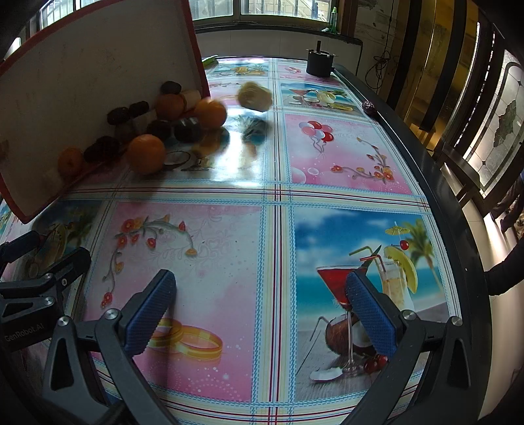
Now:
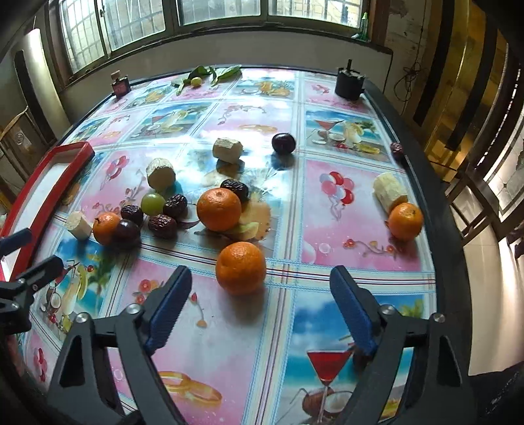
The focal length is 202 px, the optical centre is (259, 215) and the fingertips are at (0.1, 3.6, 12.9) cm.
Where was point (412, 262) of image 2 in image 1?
[401, 187]
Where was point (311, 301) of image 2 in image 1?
[309, 216]
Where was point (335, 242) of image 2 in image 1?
[323, 167]
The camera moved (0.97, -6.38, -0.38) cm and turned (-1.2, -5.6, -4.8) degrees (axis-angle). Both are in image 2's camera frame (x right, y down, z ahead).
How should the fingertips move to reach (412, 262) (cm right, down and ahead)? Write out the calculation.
Same point in image 1: (401, 187)
Lens distortion: too large to triangulate
Depth by eye ≈ 15.0 cm
Right of the camera ≈ 14.7 cm
Down from the camera ≈ 4.6 cm
Offset = (right, down, depth) - fingertips = (14.7, 4.6, 15.0) - (0.1, 3.6, 12.9) = (14.6, 1.0, 2.1) cm
Would the fingertips close on that exact spot? no
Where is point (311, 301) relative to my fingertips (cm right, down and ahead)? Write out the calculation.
Same point in image 1: (309, 216)
Lens distortion: too large to triangulate
Depth by eye ≈ 13.9 cm
Right of the camera ≈ 3.9 cm
Down from the camera ≈ 6.5 cm
Offset = (right, down, depth) - fingertips = (3.9, 6.5, 13.9) - (0.1, 3.6, 12.9) = (3.8, 2.9, 1.0) cm
Would the fingertips close on that exact spot? no
